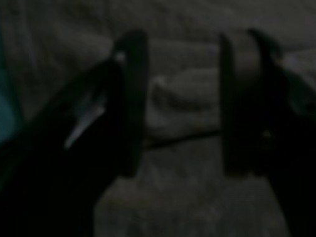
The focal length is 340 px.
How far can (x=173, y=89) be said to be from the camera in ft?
0.724

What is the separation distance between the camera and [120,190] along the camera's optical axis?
21.3cm

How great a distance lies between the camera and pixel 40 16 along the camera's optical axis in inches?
9.10

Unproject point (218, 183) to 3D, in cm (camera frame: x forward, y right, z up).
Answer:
(21.3, 3.8, -4.0)

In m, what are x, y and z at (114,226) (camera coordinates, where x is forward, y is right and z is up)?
(0.209, -0.024, -0.062)

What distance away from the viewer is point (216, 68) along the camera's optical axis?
0.731ft

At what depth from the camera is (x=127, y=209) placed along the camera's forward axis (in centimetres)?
21.1

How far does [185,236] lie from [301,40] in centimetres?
15.0

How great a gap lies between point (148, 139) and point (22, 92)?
84 mm

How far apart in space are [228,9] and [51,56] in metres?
0.123

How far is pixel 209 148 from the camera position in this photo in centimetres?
21.7

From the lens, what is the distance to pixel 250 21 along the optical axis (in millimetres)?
229

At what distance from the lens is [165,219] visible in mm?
210

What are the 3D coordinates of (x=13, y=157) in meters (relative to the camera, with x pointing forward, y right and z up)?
(0.069, -0.027, -0.007)

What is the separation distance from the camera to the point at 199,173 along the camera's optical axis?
0.214m
